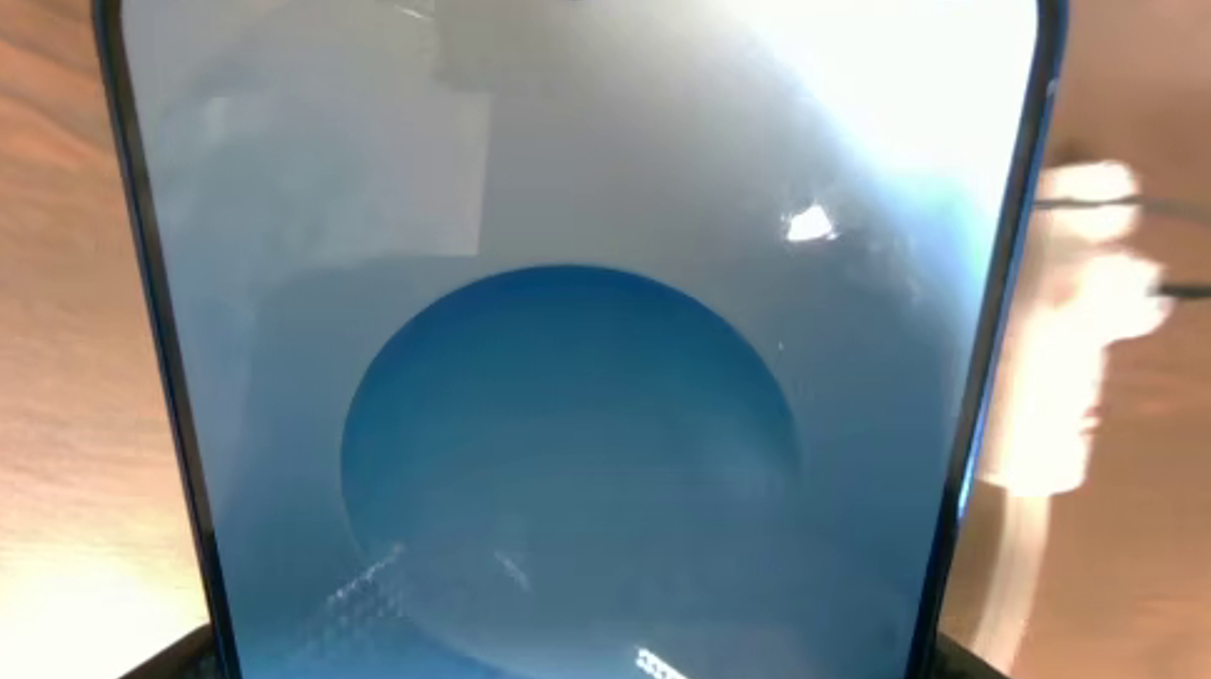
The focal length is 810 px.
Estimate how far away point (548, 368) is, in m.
0.075
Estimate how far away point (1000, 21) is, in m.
0.064
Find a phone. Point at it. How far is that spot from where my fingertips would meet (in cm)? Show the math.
Where the fingertips would meet: pixel (572, 675), depth ≈ 9.5 cm
Phone: pixel (578, 190), depth ≈ 6.9 cm
Ahead = object depth − fingertip depth = 6.9 − 9.5 = -2.6 cm
Right of the fingertips ≈ 0.1 cm
Down from the fingertips ≈ -5.1 cm
Straight-line distance = √(ahead² + right² + down²) = √((-2.6)² + 0.1² + (-5.1)²) = 5.7 cm
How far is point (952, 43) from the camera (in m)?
0.065
